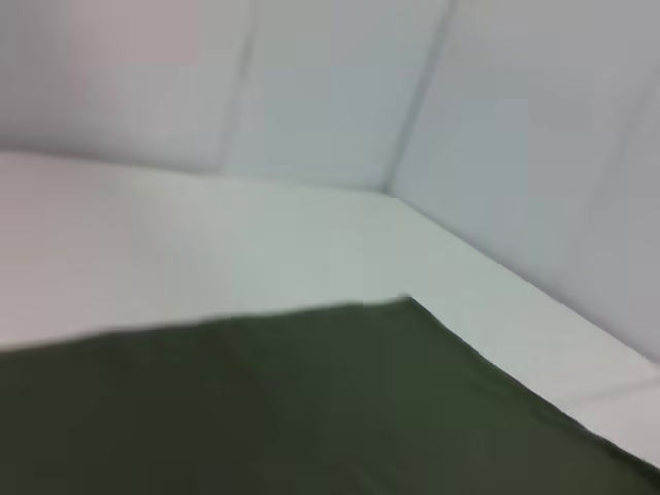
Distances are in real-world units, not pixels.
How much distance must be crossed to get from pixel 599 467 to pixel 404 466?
0.200 meters

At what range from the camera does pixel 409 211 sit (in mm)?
1117

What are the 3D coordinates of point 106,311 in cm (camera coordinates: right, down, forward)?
(-17.6, 4.9, 51.5)

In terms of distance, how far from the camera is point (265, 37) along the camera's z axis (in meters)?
0.918

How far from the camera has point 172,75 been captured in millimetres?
869

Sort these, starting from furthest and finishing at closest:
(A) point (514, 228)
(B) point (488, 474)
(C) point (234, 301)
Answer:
(A) point (514, 228), (C) point (234, 301), (B) point (488, 474)

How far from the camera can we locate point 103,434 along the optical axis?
390mm

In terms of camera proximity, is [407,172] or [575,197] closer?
[575,197]

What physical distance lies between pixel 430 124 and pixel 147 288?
685mm

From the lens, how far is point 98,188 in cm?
74.1

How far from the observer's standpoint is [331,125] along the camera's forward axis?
1.070 meters

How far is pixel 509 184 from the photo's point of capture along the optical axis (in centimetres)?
100.3

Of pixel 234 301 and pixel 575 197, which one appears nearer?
pixel 234 301

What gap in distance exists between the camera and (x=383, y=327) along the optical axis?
25.76 inches

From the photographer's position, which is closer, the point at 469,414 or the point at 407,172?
the point at 469,414

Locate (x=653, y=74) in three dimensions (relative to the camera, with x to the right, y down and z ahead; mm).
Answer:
(437, -234, 840)

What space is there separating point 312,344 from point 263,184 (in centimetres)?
45.4

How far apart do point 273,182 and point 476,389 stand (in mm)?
529

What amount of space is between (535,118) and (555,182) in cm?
10.3

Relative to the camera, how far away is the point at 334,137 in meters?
1.087

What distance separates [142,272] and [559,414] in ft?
1.372

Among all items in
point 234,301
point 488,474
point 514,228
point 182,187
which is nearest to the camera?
point 488,474

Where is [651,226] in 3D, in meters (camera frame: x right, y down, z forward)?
(0.442, -0.034, 0.855)
